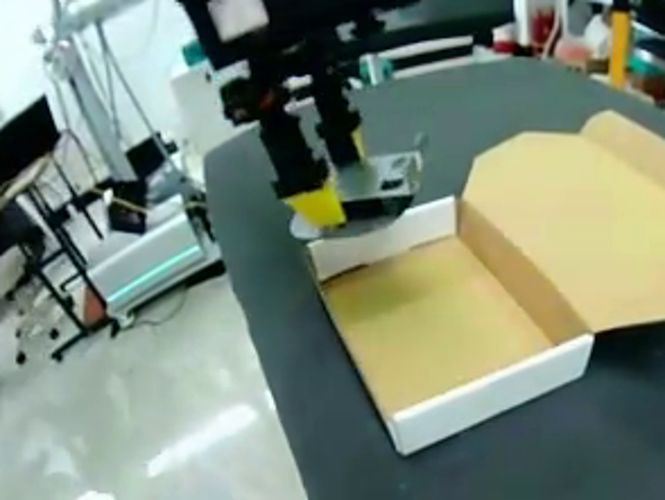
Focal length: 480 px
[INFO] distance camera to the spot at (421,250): 44 cm
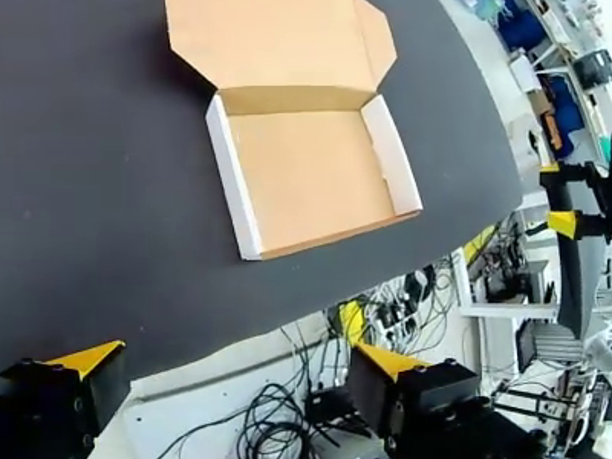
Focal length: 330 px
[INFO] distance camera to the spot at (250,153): 29 cm
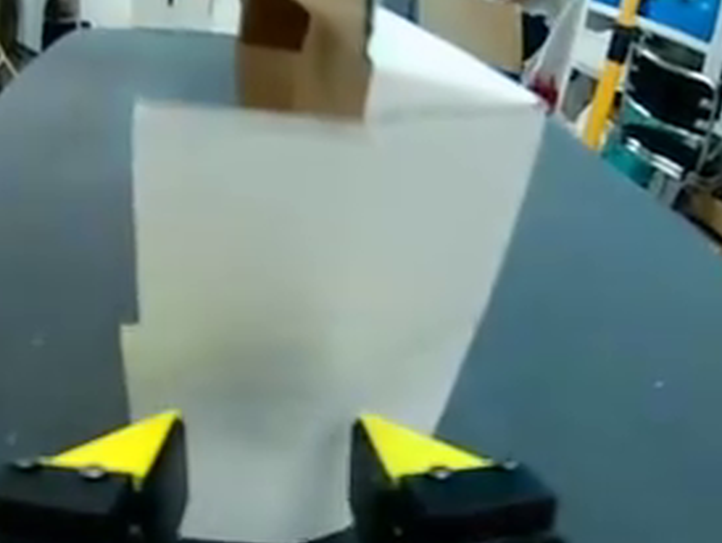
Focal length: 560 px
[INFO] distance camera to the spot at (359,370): 13 cm
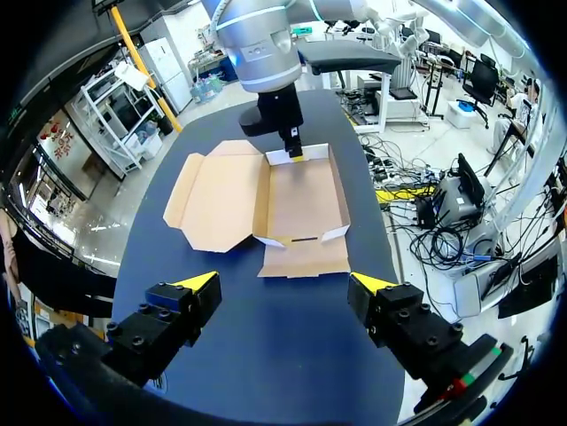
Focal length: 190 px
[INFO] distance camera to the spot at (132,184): 216 cm
